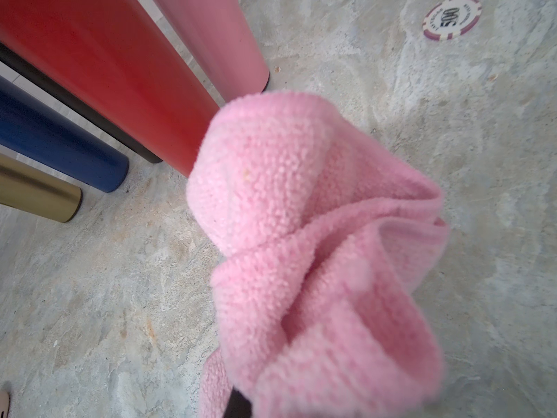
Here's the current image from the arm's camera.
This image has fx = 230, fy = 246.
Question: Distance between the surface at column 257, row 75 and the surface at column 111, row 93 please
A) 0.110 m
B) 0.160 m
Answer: B)

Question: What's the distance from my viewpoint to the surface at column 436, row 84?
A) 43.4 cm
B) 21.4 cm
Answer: B)

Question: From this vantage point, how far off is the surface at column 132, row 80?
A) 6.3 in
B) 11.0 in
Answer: A)

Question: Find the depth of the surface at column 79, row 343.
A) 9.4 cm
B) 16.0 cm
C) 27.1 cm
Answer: C)

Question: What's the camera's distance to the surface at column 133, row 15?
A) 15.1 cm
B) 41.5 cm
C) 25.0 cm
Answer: A)

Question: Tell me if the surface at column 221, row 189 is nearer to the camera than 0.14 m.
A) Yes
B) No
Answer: A)

